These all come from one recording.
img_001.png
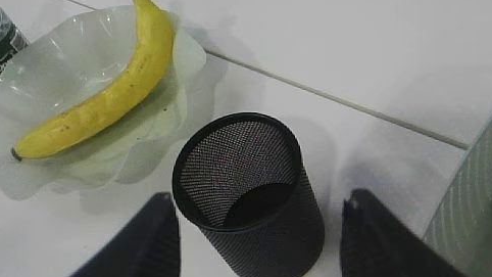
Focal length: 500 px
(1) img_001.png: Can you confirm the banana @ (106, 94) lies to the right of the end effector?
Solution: No
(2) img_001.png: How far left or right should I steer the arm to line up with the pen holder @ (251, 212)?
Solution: Left 0.1 centimeters
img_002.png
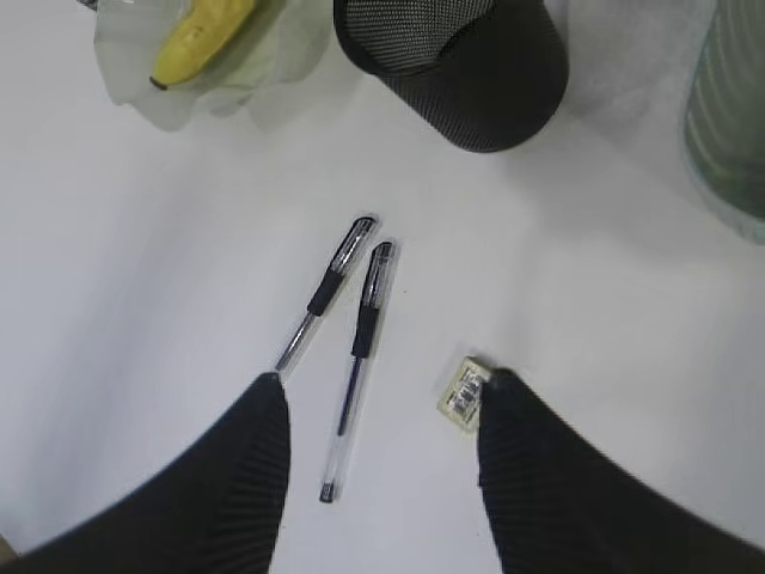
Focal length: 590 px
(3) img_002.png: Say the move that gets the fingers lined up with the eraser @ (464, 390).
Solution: Right 4.6 centimeters; down 11.2 centimeters
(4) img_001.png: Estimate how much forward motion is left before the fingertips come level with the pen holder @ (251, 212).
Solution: 22.4 centimeters
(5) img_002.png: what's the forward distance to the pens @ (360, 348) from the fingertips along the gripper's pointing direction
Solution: 18.9 centimeters
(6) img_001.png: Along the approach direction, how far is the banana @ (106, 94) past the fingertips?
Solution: 33.5 centimeters
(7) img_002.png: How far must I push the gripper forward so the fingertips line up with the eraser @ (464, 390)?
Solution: 14.9 centimeters
